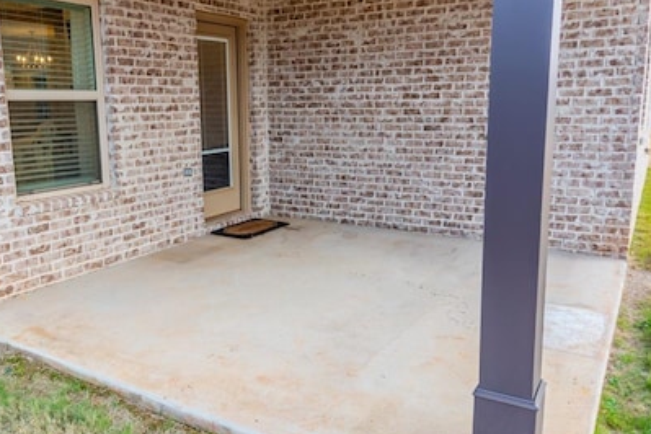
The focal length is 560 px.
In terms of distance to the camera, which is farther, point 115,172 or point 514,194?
point 115,172

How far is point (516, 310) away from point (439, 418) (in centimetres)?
81

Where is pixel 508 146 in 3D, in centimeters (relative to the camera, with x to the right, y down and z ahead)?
(62, -25, 197)

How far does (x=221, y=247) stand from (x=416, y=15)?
3.10 metres

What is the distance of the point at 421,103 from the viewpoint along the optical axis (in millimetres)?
5961

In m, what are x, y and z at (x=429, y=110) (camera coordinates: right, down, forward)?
(1.08, -1.12, 5.93)

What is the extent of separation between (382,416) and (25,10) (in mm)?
3894

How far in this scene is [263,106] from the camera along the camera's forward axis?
6786mm

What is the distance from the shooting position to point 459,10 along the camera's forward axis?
562cm

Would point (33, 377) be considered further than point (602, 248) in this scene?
No

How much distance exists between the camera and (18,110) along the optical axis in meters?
4.17

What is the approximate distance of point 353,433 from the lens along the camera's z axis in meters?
2.50

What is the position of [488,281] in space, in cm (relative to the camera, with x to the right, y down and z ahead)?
(59, 23, 210)

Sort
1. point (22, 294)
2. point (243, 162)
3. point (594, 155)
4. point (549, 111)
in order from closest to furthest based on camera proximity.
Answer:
point (549, 111), point (22, 294), point (594, 155), point (243, 162)

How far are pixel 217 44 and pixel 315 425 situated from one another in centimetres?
485

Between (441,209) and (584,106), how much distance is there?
168 cm

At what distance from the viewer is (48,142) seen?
14.5 ft

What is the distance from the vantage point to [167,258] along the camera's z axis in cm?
518

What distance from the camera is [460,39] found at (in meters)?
5.66

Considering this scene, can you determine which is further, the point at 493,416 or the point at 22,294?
the point at 22,294

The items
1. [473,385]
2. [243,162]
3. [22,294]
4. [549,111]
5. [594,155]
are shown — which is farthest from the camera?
[243,162]

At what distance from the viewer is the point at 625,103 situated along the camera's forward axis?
5045 millimetres

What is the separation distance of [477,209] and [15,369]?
4.44 metres
